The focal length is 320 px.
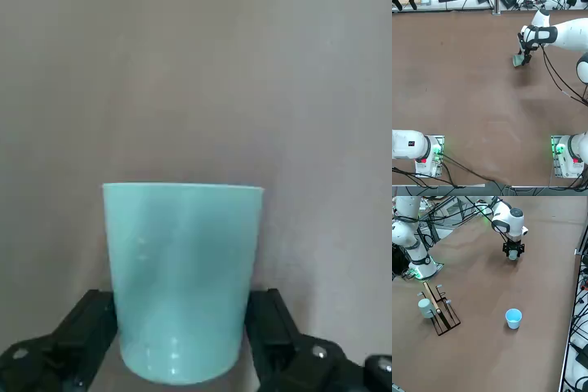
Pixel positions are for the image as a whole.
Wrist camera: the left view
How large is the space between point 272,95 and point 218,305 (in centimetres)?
13.0

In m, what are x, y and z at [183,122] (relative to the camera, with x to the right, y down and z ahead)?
(-0.008, -0.045, 0.195)

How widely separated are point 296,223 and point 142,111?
116mm

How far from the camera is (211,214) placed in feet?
0.39

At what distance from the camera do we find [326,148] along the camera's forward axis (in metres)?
0.18

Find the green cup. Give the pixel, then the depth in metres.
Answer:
(180, 277), 0.119 metres

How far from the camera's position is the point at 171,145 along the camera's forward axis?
194mm

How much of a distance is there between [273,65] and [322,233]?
0.349 ft

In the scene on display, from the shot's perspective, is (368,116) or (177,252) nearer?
(177,252)

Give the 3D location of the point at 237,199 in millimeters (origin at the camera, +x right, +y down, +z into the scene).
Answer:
(16, 1, 121)

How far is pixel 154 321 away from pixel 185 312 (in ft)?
0.04

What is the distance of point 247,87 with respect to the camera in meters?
0.19

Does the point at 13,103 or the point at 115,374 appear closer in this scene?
the point at 115,374

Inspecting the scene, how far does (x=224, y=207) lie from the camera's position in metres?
0.12

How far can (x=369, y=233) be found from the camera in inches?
6.95

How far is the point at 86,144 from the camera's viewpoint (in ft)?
0.66

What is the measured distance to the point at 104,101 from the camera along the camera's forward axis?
20.3cm

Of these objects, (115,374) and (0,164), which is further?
(0,164)
